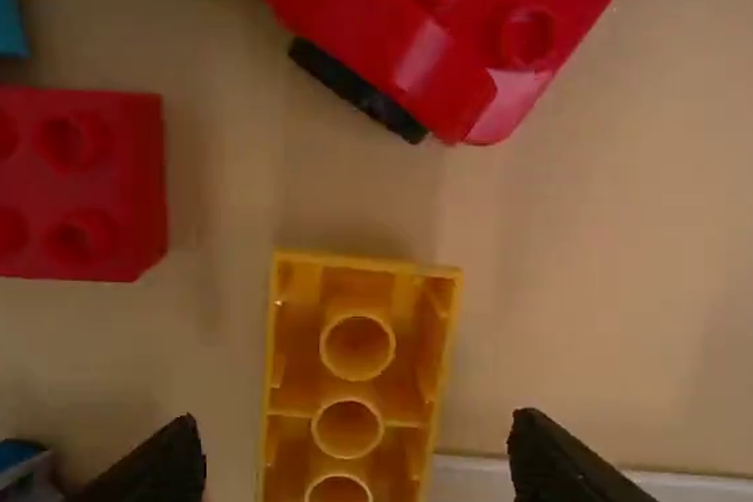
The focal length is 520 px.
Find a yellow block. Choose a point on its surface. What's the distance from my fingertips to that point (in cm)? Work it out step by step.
Where the fingertips would meet: pixel (358, 440), depth ≈ 9.5 cm
Yellow block: pixel (347, 427), depth ≈ 9.9 cm
Forward = object depth - fingertip depth = 9.9 - 9.5 = 0.4 cm
Right of the fingertips ≈ -0.2 cm
Down from the fingertips ≈ -0.1 cm
Straight-line distance = sqrt(forward^2 + right^2 + down^2) = sqrt(0.4^2 + (-0.2)^2 + (-0.1)^2) = 0.5 cm
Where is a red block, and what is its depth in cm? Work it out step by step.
Position in the image: (46, 183)
Edges: (39, 279), (47, 90)
Apparent size = sqrt((47 - 39)^2 + (279 - 90)^2) = 189 px
Actual size ≈ 3.3 cm
Distance from the camera = focal length * actual size / apparent size = 520 * 3.3 / 189 = 9.1 cm
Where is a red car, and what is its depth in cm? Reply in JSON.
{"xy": [450, 29], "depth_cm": 7.7}
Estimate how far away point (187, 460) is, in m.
0.086
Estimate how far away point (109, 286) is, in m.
0.113
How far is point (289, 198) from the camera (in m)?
0.108
